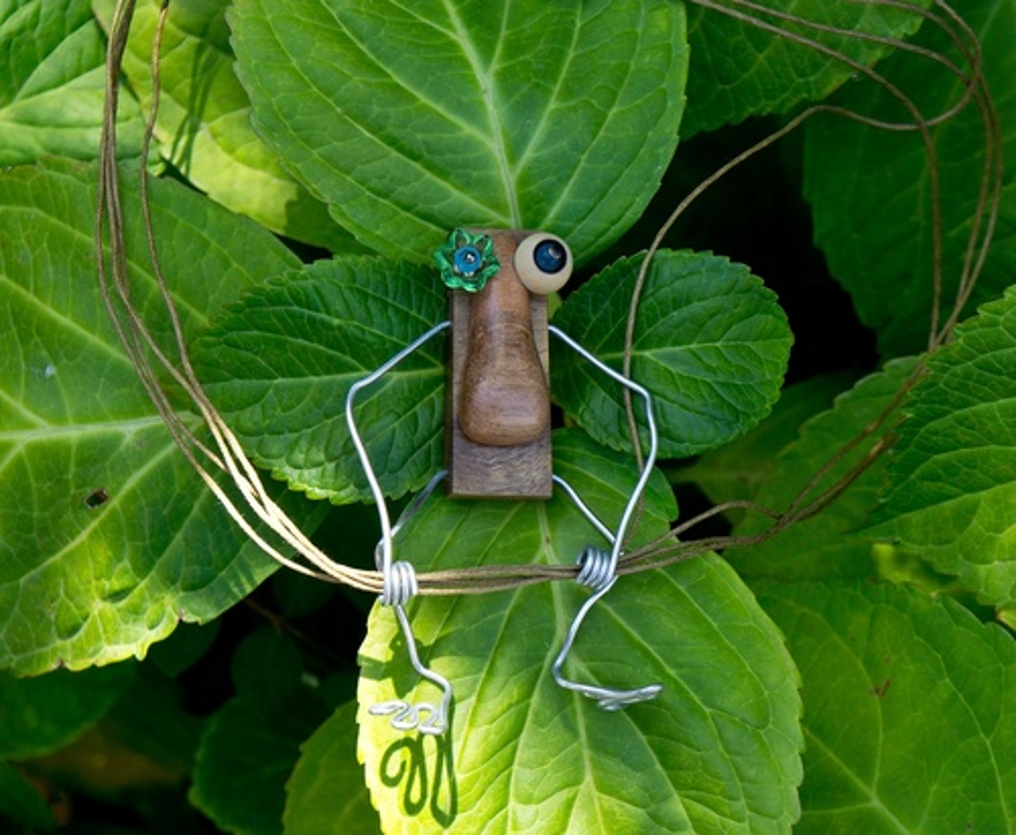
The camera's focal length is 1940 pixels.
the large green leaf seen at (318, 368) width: 46 mm
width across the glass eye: 10 mm
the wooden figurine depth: 359 mm
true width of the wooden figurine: 18 mm
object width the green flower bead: 12 mm
